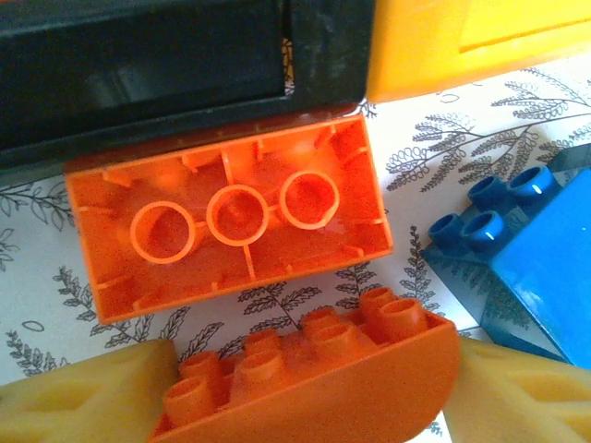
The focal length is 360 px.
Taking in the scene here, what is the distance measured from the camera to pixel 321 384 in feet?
0.208

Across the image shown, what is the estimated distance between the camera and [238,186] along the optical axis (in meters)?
0.077

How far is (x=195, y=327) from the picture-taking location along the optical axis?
96 millimetres

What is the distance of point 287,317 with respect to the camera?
9.9 cm

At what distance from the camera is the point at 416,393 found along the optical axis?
0.229 ft

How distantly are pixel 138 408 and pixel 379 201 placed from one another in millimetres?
67

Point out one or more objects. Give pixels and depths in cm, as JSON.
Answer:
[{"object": "red-orange curved lego", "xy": [313, 368], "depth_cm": 6.7}, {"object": "black bin", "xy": [138, 74], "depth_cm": 5.9}]

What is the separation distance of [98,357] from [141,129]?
53 millimetres

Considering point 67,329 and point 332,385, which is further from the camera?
point 67,329

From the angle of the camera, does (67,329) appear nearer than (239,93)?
No

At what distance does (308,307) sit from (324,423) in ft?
0.124

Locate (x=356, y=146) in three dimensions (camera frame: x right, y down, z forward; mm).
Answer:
(13, -17, 82)

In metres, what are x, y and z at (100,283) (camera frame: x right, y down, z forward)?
(-0.040, 0.013, 0.073)

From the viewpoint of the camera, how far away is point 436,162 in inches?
4.14

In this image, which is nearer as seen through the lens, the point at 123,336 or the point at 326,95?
the point at 326,95

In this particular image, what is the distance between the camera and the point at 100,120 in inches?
2.46

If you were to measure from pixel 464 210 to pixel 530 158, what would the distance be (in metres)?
0.028

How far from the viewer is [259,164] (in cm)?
9.2
